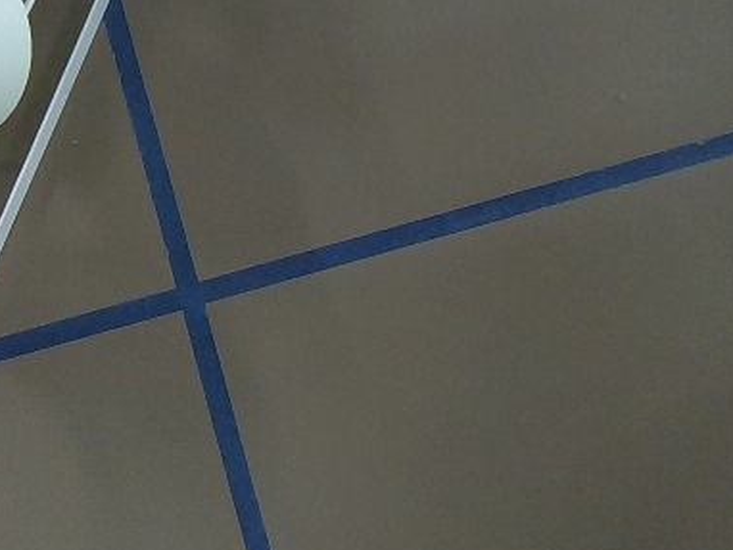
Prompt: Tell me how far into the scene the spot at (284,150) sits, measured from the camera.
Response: about 38.9 cm

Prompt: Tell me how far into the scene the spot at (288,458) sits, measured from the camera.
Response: about 38.7 cm

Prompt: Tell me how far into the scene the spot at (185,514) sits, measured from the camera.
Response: about 38.3 cm

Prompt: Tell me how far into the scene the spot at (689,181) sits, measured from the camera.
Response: about 40.3 cm

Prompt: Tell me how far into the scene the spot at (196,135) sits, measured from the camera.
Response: about 38.6 cm

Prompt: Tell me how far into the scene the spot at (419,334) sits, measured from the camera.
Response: about 39.2 cm

